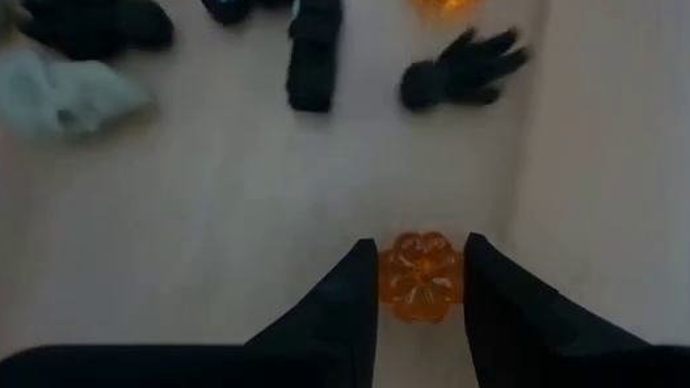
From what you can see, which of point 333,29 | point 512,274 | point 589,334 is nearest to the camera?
point 589,334

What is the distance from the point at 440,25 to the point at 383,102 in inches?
1.09

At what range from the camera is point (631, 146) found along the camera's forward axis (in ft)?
0.380

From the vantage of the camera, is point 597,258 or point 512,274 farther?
point 597,258

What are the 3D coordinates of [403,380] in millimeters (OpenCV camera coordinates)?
(15, 48, 110)

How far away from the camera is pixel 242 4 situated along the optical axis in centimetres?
11.1

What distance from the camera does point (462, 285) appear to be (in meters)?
0.097

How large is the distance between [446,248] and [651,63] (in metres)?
0.084

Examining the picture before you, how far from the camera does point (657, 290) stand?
11.2 cm

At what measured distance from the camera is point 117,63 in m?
0.117

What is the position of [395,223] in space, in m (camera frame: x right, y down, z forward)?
(0.014, 0.008, 0.114)

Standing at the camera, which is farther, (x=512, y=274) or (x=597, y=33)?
(x=597, y=33)

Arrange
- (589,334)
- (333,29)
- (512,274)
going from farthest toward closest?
(333,29) > (512,274) > (589,334)

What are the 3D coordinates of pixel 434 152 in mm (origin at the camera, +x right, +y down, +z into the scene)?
(24, -11, 116)

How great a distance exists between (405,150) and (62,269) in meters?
0.093

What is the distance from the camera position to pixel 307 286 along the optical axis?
0.369ft

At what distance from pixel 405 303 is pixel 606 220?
6.2cm

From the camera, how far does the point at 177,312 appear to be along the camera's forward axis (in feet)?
0.367

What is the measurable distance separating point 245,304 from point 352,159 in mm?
47

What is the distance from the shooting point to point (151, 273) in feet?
0.370

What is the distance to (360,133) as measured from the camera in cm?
11.6

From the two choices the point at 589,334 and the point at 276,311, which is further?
the point at 276,311

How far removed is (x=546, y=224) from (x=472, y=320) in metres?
0.041
